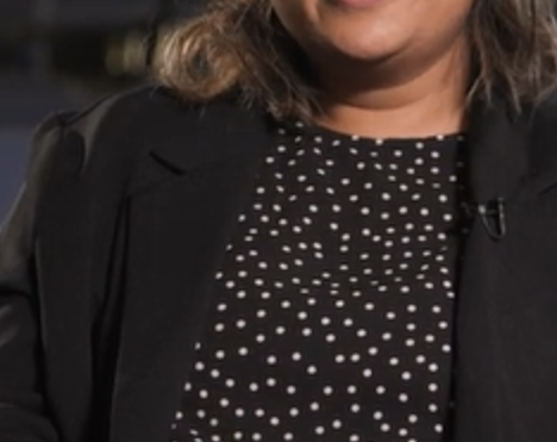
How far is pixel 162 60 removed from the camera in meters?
2.06

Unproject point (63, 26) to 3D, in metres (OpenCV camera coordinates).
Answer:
(-0.60, -0.54, 6.19)

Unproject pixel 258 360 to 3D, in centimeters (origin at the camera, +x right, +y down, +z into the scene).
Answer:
(-2, 11, 182)

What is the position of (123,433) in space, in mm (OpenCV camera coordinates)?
(-126, 172, 1811)

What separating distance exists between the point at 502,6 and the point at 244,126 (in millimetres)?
260

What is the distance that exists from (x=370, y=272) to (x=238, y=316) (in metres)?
0.12

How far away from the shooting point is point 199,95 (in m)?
2.00

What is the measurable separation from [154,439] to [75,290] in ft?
0.53

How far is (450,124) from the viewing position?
2.00m

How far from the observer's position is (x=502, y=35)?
2006 mm

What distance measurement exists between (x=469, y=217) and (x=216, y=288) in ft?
0.73

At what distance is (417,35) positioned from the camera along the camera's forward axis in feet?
6.31

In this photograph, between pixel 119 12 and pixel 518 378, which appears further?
pixel 119 12

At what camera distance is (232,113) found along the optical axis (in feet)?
6.49

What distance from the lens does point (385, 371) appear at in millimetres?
1800

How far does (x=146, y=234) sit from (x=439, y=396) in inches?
11.7

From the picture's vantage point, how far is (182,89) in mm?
2002

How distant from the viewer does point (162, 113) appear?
1.99 metres

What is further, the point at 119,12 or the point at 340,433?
the point at 119,12

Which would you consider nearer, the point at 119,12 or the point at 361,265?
the point at 361,265

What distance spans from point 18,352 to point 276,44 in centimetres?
38
